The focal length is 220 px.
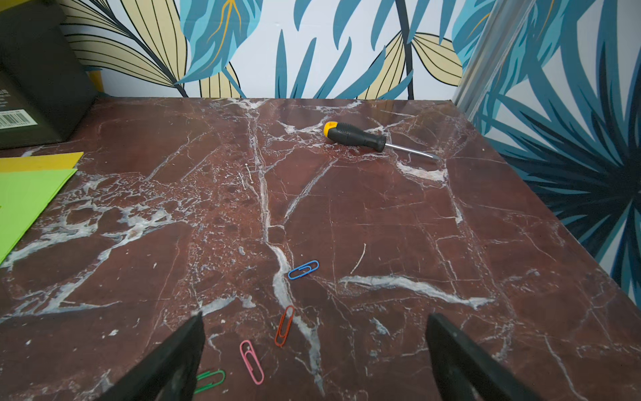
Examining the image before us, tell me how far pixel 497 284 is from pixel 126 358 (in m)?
0.30

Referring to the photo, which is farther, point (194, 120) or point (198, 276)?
point (194, 120)

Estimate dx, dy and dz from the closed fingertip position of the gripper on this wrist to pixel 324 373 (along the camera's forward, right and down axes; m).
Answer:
(0.061, 0.006, 0.064)

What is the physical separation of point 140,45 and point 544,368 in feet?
2.00

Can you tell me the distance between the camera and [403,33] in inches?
14.79

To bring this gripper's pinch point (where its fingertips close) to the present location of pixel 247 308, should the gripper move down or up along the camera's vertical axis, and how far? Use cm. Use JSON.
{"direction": "down", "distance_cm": 3.3}

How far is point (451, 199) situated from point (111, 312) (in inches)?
13.55

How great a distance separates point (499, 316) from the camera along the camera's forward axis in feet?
0.60

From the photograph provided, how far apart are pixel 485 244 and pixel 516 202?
8.6 centimetres

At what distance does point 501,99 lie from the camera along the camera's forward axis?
37.4 cm

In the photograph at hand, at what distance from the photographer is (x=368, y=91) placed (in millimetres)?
434

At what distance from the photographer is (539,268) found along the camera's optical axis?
0.21m

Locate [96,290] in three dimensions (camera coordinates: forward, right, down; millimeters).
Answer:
(188, -182, 72)

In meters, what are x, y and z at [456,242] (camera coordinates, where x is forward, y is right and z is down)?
(0.228, 0.144, 0.042)

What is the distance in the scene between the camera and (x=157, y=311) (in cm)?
17.9

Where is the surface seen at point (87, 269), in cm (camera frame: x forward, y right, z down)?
(19.8, -20.1, 6.0)

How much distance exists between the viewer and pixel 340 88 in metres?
0.43

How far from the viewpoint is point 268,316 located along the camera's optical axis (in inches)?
7.02

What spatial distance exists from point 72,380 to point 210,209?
0.15 meters

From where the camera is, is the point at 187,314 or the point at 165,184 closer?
the point at 187,314

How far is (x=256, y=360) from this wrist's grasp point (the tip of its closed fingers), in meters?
0.09

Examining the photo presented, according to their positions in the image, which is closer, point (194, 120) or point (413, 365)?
point (413, 365)

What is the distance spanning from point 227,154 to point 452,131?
34.5 centimetres

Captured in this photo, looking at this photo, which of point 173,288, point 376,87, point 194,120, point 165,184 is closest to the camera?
point 173,288

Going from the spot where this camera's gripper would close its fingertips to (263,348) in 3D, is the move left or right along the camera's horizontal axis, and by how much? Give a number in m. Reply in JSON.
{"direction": "left", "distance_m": 0.038}

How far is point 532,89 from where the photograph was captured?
0.32 meters

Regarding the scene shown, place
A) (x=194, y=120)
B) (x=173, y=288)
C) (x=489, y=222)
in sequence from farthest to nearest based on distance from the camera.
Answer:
(x=194, y=120), (x=489, y=222), (x=173, y=288)
